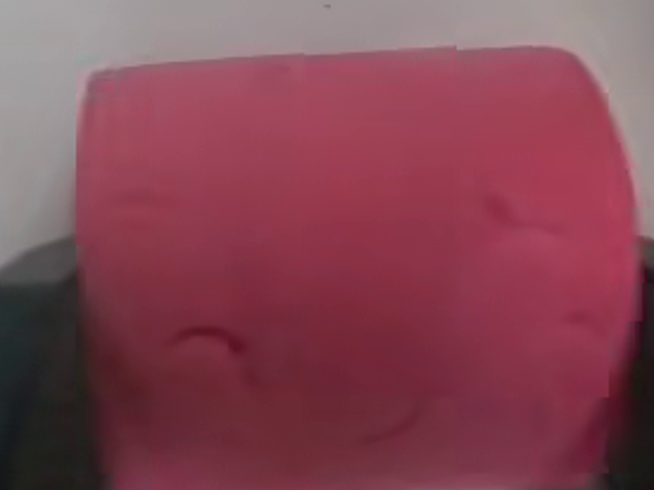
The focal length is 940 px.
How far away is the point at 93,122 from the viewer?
84mm

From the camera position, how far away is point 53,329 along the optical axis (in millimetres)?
71

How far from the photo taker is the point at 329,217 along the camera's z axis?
0.258 feet

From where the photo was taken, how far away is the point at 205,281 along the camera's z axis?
0.256ft

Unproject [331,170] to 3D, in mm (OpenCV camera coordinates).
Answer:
(0, -6, 80)

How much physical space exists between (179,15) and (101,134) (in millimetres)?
46

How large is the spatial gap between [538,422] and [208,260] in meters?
0.031

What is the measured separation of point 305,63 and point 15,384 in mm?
41

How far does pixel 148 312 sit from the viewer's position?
0.256 ft

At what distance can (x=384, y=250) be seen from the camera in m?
0.078

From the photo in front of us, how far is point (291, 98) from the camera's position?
0.084 m

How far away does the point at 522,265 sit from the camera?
78 mm

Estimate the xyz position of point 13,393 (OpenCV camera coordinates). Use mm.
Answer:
(-22, 10, 65)

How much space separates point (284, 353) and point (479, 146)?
0.079 ft

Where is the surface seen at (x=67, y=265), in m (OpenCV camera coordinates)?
(-0.022, 0.002, 0.080)

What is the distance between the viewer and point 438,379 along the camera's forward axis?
0.261 ft

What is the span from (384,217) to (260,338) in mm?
14
